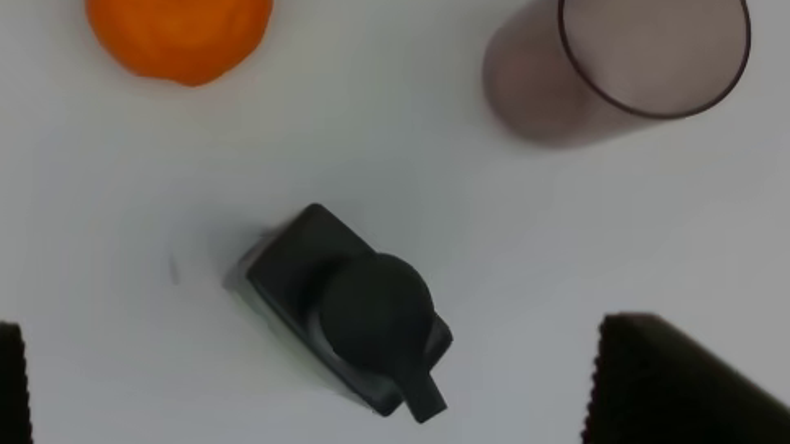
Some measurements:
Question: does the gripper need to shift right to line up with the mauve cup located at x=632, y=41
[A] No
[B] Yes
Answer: [B] Yes

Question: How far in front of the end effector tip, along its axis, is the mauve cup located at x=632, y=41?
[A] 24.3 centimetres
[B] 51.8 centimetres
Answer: [A] 24.3 centimetres

